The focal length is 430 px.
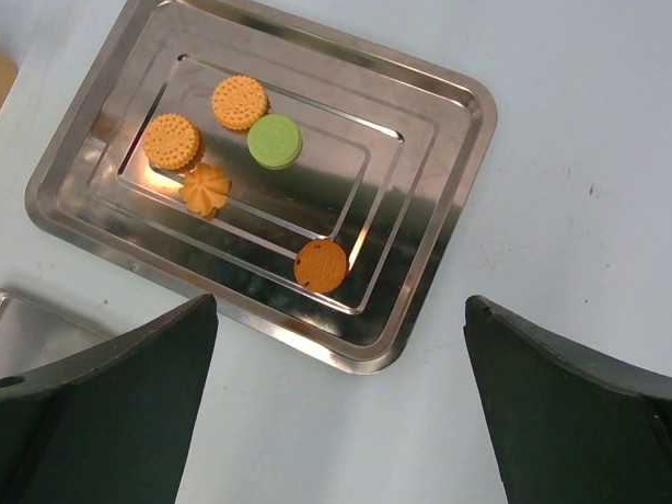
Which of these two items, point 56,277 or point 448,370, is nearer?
point 448,370

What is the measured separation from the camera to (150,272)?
35.2 cm

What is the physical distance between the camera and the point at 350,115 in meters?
0.366

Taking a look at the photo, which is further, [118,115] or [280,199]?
[118,115]

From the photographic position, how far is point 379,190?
353 millimetres

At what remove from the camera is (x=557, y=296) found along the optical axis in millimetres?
327

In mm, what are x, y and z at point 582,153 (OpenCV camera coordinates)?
(201, -80, 344)

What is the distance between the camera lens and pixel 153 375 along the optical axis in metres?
0.101

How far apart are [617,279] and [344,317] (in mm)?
214

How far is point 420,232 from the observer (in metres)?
0.344

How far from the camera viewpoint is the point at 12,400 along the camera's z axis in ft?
0.199

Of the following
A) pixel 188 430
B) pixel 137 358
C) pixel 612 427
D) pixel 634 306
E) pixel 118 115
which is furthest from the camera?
pixel 118 115

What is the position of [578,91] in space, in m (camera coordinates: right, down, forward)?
(0.203, -0.134, 0.353)

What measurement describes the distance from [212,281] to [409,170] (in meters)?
0.186

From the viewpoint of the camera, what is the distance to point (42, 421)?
64mm

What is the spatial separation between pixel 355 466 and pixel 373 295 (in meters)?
0.129

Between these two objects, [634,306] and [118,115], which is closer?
[634,306]

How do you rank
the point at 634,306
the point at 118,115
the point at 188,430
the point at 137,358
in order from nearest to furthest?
the point at 137,358, the point at 188,430, the point at 634,306, the point at 118,115

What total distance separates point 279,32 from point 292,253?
0.200 meters

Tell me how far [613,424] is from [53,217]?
0.421m

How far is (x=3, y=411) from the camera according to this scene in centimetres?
5.7

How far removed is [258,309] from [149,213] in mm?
128

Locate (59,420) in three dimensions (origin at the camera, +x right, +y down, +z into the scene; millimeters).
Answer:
(-44, 27, 68)
